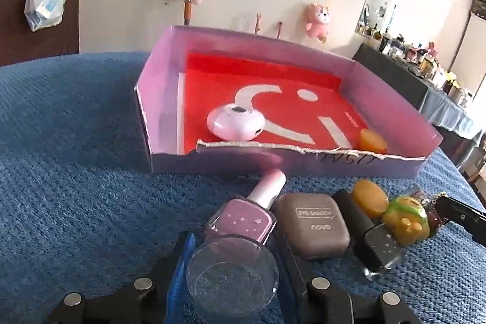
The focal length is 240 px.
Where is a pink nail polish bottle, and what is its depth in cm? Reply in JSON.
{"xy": [242, 224], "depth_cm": 13.3}
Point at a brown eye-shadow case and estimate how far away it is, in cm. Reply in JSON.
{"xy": [312, 229], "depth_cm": 14.0}
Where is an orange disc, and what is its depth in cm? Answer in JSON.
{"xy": [372, 140], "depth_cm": 24.2}
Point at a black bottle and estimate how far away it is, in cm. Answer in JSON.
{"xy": [368, 235], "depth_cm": 14.3}
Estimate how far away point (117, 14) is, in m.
1.017
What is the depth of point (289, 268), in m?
0.086
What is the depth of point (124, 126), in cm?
20.5
